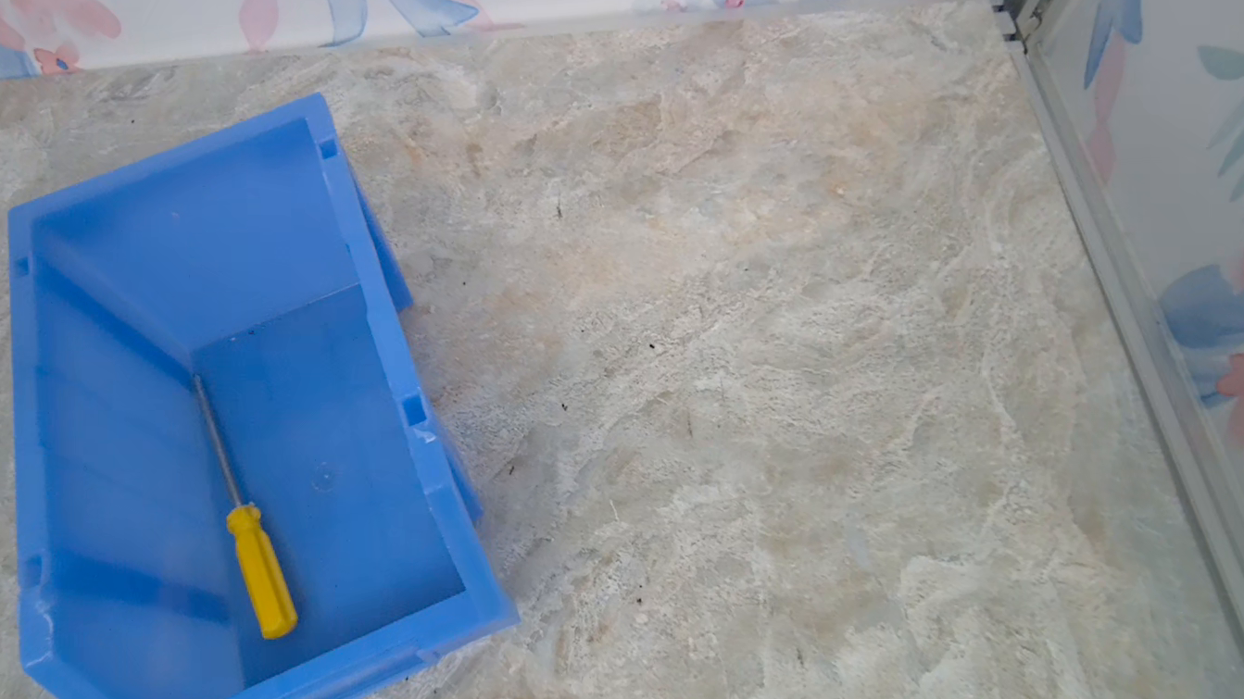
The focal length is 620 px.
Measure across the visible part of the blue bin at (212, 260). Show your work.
Real span ~ 15.1 cm
Edge pixels: (18, 519), (415, 370)
Apparent span = sqrt((415 - 18)**2 + (519 - 370)**2) = 424 px
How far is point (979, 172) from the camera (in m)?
0.387
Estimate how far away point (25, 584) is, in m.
0.216
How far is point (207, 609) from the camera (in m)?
0.295
